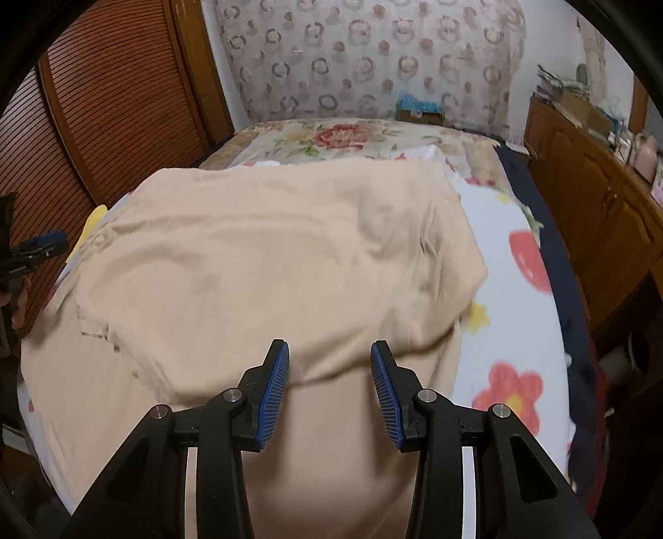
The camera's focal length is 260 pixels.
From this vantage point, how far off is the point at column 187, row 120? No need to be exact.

Approx. 911 millimetres

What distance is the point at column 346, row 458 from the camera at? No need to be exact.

Approx. 95 millimetres

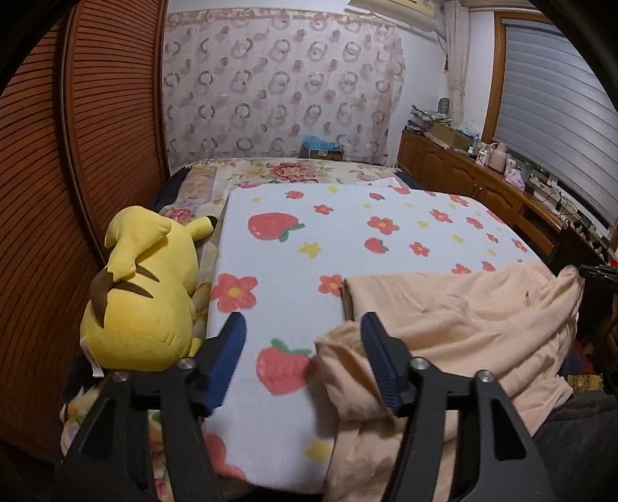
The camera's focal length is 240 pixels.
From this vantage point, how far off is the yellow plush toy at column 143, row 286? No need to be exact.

Approx. 344 millimetres

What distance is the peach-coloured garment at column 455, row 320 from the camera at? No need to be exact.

Approx. 180 millimetres

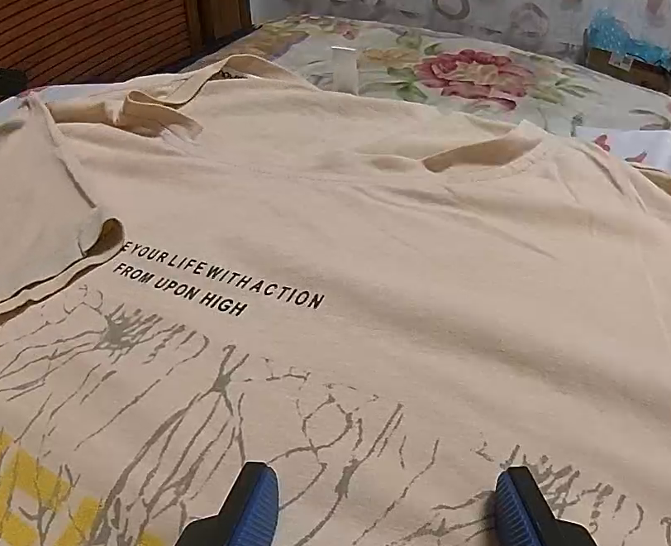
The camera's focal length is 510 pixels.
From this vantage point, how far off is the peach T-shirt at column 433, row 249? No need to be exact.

Approx. 195 millimetres

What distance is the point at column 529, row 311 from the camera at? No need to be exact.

Approx. 168 millimetres

